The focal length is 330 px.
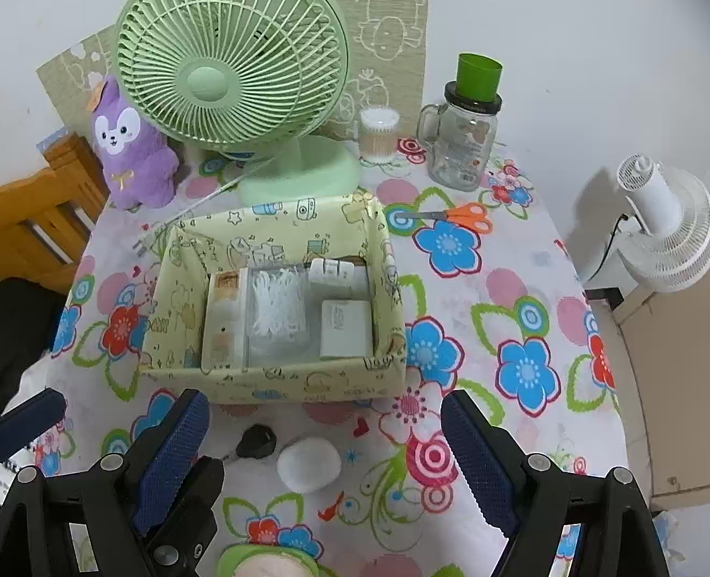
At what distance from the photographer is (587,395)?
0.280 meters

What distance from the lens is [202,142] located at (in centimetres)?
27.6

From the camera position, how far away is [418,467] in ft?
0.834

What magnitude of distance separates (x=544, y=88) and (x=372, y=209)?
1.447 ft

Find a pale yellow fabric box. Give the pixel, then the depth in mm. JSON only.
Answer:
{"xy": [273, 386], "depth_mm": 218}

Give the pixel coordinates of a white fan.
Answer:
[670,233]

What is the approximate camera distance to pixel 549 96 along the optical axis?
0.433 metres

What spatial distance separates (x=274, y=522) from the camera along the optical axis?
0.741 feet

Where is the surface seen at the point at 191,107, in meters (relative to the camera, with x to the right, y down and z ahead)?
(-0.134, -0.157, 0.225)

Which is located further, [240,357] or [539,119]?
[539,119]

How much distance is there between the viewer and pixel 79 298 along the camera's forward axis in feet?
1.132

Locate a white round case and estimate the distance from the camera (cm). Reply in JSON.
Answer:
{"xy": [309, 464], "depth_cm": 24.0}

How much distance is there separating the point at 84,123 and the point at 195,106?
0.360m

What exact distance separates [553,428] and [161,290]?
15.28 inches

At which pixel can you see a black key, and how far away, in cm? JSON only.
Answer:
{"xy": [258, 442], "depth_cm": 26.0}

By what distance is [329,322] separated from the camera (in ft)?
0.952

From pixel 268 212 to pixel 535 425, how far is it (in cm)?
32.3

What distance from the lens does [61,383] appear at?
278 millimetres

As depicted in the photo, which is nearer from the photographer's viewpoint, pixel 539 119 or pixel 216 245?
pixel 216 245

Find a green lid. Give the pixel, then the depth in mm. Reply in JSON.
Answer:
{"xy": [479, 77], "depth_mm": 294}

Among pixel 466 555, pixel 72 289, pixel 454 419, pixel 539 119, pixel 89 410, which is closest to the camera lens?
pixel 454 419

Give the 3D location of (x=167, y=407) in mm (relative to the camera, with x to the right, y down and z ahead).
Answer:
(-186, 119, 276)

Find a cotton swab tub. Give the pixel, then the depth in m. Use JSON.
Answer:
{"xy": [379, 134], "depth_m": 0.417}
